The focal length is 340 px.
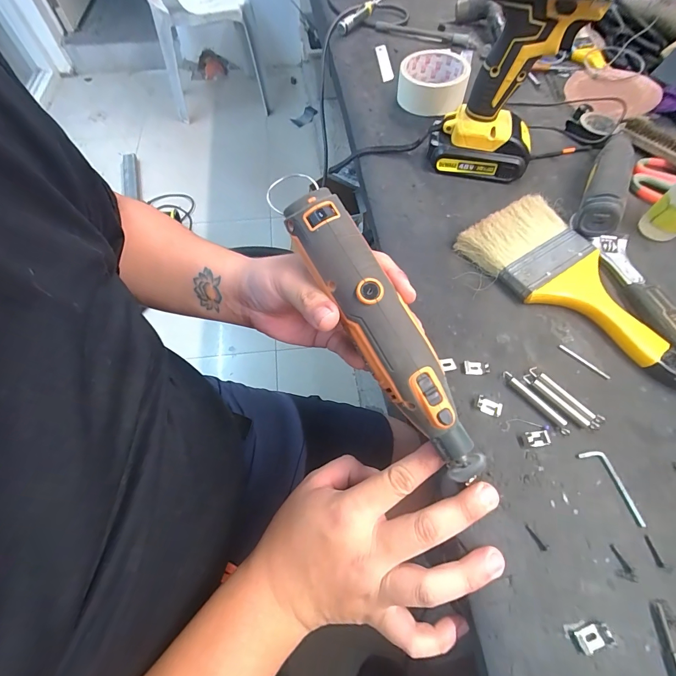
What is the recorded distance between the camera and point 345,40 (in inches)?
22.23

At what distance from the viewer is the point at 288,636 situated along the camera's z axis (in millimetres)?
244

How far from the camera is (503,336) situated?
12.18 inches

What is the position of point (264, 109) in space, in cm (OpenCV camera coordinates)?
(-37.5, -115.9, 173.2)

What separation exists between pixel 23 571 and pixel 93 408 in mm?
80

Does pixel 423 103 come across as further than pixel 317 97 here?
No

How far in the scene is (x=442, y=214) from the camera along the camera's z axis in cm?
38.1

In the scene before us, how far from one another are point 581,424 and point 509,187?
0.281 m

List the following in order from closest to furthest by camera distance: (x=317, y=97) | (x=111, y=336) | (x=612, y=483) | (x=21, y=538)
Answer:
(x=21, y=538) < (x=111, y=336) < (x=612, y=483) < (x=317, y=97)

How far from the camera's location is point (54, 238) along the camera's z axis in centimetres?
19.7

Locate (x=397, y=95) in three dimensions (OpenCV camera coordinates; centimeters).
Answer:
(8.1, -33.1, 46.6)

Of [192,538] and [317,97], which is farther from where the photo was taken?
[317,97]

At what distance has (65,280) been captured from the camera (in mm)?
192

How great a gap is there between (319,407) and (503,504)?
1.037ft

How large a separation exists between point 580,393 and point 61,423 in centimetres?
36.4

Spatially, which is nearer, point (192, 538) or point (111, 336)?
point (111, 336)

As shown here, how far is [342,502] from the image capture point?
0.248 meters

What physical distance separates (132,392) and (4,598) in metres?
0.112

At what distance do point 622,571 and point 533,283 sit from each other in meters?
0.224

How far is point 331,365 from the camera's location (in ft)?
3.615

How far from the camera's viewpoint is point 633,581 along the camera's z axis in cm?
22.5

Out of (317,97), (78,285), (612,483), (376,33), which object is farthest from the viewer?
(317,97)

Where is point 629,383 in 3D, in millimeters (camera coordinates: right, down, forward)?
(248, 39, 290)
